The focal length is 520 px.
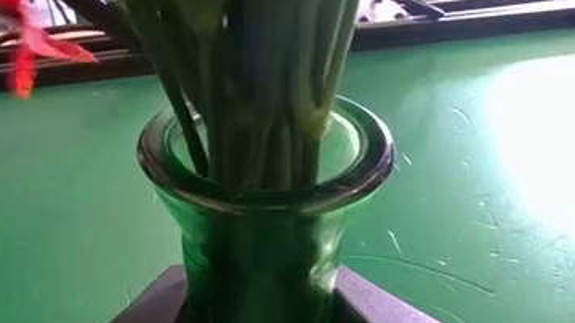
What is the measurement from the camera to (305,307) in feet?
0.277

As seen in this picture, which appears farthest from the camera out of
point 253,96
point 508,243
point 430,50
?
point 430,50

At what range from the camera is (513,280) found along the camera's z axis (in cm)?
23.0

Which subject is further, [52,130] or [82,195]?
[52,130]

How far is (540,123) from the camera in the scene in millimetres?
352

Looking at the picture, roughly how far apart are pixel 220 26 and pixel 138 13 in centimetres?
1.1

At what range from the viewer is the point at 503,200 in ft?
0.921

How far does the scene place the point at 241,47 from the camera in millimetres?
67

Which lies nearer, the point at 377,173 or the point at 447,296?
the point at 377,173

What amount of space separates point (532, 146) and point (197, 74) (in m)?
0.301

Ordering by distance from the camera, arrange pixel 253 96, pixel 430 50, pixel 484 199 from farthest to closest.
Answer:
1. pixel 430 50
2. pixel 484 199
3. pixel 253 96

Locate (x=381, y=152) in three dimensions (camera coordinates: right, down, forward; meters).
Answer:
(0.014, -0.001, 0.082)

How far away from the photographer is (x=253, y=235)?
74 millimetres

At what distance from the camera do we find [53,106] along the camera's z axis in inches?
15.98

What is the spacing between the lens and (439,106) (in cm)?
37.8

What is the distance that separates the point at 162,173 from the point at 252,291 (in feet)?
0.076

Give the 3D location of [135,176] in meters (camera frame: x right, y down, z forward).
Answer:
(-0.093, 0.009, 0.309)

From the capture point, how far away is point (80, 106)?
404 millimetres

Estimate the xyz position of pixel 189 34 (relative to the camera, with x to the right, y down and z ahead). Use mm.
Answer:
(-13, -16, 67)

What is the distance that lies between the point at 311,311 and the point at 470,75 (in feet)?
1.224

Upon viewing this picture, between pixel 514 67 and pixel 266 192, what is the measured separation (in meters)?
0.409

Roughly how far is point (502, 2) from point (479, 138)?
251 millimetres
